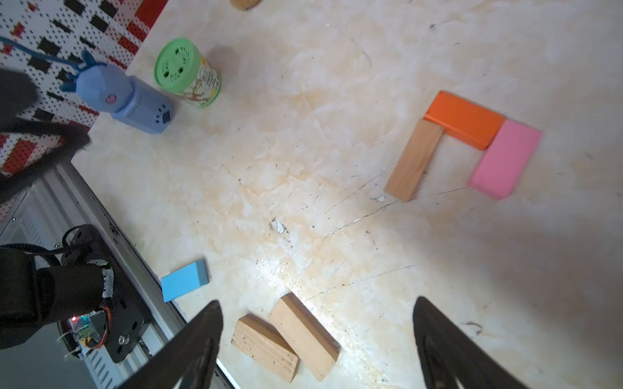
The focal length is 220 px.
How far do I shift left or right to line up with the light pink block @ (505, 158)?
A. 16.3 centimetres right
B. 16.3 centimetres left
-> A
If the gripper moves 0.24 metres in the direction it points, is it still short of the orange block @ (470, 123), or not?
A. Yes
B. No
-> B
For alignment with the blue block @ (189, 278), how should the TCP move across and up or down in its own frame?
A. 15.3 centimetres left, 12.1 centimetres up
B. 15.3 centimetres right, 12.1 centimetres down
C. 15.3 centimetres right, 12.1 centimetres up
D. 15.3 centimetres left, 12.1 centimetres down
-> D
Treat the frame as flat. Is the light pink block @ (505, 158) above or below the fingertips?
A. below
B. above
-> B
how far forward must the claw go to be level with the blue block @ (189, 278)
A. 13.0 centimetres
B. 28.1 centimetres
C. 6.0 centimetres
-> A
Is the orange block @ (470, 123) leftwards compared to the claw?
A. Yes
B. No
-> B
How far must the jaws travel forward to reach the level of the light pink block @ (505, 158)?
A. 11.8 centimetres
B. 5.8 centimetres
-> A
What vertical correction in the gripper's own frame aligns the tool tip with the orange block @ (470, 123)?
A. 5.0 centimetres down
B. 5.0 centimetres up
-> B
